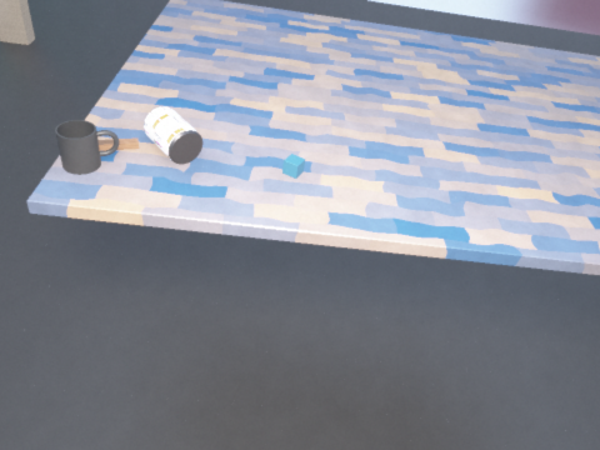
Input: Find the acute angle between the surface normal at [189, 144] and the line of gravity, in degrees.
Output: 90
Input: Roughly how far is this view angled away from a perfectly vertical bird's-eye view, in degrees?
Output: 50
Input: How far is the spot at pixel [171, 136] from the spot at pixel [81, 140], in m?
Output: 0.155
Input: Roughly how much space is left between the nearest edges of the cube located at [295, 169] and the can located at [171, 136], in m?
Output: 0.163
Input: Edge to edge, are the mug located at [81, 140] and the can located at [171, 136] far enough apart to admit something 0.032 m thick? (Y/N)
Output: Y
